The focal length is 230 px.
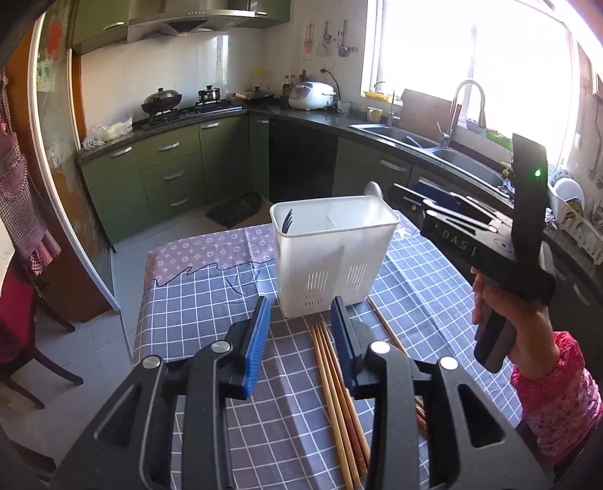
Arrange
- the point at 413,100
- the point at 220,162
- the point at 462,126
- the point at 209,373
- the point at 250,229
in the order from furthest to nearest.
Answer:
the point at 220,162, the point at 413,100, the point at 462,126, the point at 250,229, the point at 209,373

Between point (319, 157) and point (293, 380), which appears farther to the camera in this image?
point (319, 157)

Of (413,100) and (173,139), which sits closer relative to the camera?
(413,100)

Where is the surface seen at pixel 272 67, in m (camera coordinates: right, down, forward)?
(-0.249, -1.673, 1.675)

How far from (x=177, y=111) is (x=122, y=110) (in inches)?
20.25

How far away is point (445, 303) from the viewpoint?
1.141 feet

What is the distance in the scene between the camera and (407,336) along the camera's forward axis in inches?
11.97

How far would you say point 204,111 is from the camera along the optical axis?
139.5 cm

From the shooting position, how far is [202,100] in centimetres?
142.4

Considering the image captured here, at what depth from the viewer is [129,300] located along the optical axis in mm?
1097

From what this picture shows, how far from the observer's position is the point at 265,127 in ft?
4.667

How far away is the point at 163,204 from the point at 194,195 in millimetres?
255

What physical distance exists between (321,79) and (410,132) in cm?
90.4

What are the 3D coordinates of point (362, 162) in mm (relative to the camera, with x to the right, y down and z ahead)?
(286, -384, 975)

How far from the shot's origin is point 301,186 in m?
1.413

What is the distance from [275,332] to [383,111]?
1.465 m

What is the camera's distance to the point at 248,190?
1949 millimetres

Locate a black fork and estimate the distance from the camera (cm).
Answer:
(287, 221), 24.1 cm
